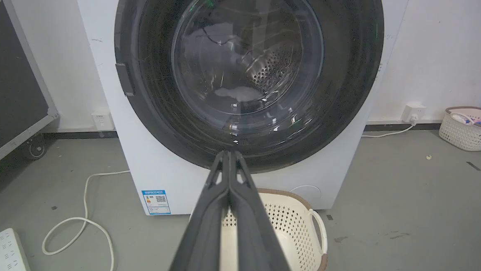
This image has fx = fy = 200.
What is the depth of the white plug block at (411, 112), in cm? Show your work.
Real span ≈ 10.9 cm
Edges: (403, 110), (423, 115)
Apparent span = √((423 − 403)² + (115 − 110)²) = 21 px
Depth = focal length × real span ÷ apparent span = 200 × 10.9 ÷ 21 = 103.8 cm
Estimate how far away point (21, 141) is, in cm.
83.9
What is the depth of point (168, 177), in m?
0.57
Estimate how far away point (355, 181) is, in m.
0.83
